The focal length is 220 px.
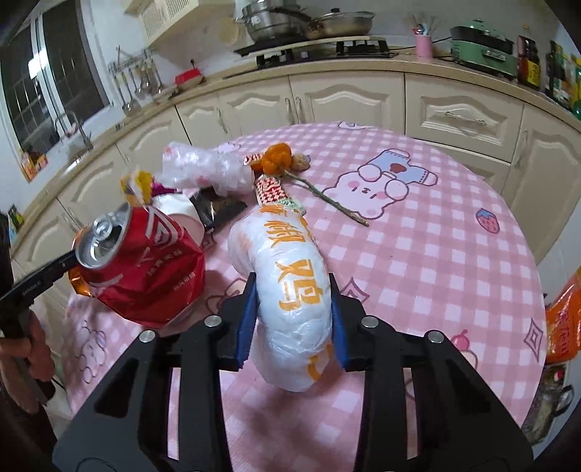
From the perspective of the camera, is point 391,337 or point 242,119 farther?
point 242,119

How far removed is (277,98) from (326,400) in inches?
35.16

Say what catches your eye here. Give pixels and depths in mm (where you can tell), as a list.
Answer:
- pink checked table (435,254): 146 mm
- white plastic bag (291,261): 108 mm
- orange packet (562,320)

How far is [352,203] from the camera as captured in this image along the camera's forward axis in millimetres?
206

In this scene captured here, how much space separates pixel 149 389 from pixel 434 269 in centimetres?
17.6

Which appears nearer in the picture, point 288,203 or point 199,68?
point 288,203

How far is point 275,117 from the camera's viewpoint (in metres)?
0.84

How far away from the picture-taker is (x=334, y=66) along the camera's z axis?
22.69 inches

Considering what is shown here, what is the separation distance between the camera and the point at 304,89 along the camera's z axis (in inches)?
27.29

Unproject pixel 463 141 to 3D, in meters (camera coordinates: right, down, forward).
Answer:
(0.537, -0.260, 0.516)

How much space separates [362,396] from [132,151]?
1.32 m

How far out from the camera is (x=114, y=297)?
117 mm

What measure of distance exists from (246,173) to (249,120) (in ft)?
2.67

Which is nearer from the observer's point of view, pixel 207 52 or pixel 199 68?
pixel 207 52

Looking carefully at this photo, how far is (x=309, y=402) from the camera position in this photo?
9.7cm

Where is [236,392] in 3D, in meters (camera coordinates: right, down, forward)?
(-0.034, 0.104, 0.107)

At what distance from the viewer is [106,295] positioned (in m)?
0.11

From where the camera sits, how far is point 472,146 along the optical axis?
50.5 cm
